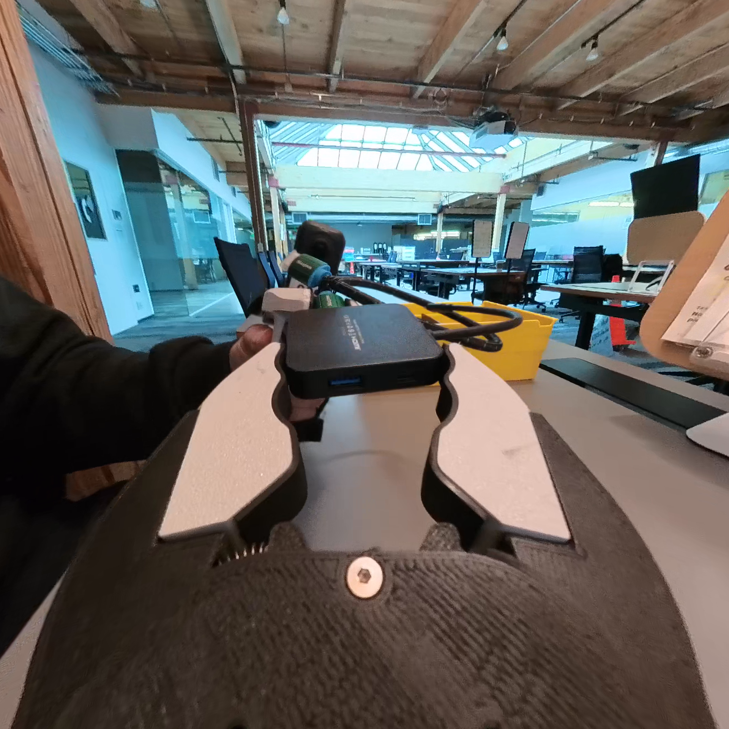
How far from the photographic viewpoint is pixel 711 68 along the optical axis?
4.05 metres

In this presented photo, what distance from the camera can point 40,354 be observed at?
1.008 feet

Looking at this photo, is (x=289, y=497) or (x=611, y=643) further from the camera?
(x=289, y=497)

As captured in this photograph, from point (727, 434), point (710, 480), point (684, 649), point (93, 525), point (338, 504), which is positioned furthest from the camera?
point (727, 434)

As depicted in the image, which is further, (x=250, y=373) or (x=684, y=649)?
(x=250, y=373)

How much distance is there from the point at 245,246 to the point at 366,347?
62.76 inches

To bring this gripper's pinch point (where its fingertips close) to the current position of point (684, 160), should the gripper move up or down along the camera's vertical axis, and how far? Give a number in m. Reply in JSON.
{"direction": "up", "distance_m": 0.873}

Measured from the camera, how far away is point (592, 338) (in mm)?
2463

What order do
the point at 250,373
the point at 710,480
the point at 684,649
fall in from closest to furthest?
the point at 684,649
the point at 250,373
the point at 710,480

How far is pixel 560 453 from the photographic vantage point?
7.6 centimetres

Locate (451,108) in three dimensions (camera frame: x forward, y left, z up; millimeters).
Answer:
(4736, -1349, 3971)

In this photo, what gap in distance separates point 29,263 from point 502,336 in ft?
2.84

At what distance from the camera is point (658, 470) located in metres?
0.29

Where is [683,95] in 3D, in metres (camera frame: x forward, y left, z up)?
(4.934, -5.148, 4.346)

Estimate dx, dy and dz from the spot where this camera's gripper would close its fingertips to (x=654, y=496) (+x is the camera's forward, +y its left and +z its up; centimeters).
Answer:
(11.5, -24.6, -12.0)

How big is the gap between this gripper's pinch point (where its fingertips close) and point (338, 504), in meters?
0.17

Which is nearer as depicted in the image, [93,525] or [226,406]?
[226,406]

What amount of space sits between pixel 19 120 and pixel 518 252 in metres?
3.29

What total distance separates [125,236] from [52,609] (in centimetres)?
583.5

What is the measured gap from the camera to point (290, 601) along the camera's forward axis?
0.05 m

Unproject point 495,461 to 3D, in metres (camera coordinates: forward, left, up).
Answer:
(0.074, -0.032, -0.024)

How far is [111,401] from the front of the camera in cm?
30.9

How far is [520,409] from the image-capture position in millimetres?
90

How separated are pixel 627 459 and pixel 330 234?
365 mm

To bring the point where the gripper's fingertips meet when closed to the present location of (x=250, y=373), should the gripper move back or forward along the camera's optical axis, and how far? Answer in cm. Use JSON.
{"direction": "back", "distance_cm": 4.0}

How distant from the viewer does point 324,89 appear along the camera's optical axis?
445.6cm
